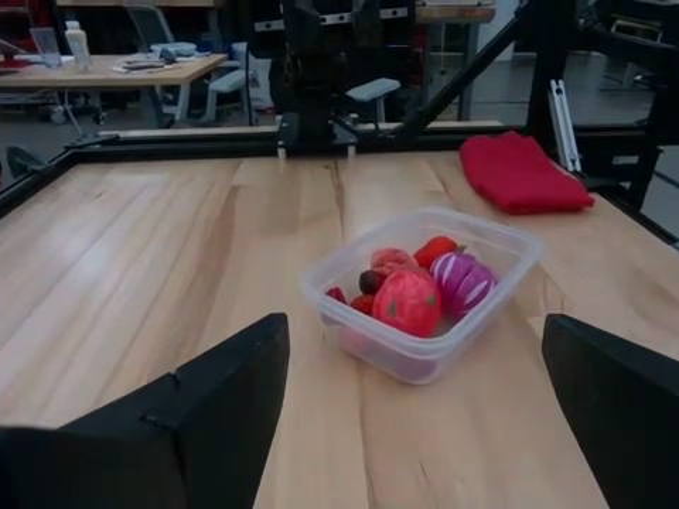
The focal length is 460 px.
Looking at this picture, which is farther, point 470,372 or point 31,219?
point 31,219

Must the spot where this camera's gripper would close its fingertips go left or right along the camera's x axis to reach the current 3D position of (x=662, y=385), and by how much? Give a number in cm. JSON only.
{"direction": "right", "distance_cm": 3.0}

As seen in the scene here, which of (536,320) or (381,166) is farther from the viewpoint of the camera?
(381,166)

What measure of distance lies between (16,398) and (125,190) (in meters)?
0.368

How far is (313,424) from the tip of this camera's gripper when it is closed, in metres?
0.191

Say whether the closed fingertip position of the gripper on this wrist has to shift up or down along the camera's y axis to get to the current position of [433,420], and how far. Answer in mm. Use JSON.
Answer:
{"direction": "down", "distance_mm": 81}

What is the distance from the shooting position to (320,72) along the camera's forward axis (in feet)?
2.168

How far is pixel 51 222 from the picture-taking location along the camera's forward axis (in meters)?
0.548

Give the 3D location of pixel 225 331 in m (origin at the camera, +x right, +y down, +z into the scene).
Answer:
(-0.087, 0.059, 0.360)

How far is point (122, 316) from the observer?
383mm

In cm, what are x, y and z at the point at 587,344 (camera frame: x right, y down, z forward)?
(4.8, 1.7, 8.4)

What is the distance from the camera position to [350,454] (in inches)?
10.15

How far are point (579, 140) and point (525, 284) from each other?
0.455 m

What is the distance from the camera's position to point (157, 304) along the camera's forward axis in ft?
1.296

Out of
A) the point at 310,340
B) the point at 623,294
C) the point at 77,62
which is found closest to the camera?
the point at 310,340

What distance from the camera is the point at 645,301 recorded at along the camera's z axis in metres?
0.366

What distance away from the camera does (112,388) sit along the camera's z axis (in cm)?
31.4

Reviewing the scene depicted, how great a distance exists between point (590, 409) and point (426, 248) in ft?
1.016

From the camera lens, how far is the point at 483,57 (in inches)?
28.19

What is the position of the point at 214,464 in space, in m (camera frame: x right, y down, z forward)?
(-0.019, 0.032, 0.070)

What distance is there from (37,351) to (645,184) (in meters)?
0.896

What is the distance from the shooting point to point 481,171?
60.3 centimetres

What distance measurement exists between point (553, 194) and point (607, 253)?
11.3 centimetres

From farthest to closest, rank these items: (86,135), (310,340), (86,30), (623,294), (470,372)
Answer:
(86,30) → (86,135) → (623,294) → (310,340) → (470,372)

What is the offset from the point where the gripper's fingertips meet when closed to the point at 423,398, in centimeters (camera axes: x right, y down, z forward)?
(3.5, 7.2, 18.2)

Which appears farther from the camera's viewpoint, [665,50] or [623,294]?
[665,50]

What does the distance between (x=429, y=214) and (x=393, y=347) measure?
174 millimetres
